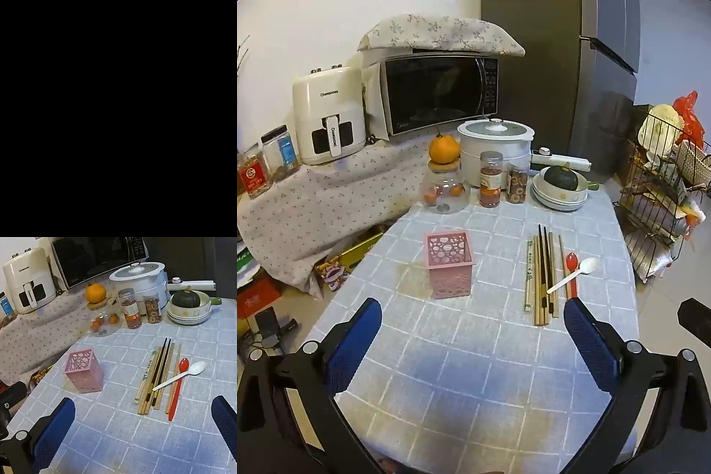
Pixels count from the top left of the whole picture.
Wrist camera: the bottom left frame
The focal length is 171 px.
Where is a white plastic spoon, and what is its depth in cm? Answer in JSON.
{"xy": [181, 375], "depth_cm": 42.4}
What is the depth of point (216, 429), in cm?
31.0
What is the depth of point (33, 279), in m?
0.604
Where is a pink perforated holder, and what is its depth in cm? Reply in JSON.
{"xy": [85, 371], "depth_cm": 38.9}
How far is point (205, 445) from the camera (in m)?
0.290
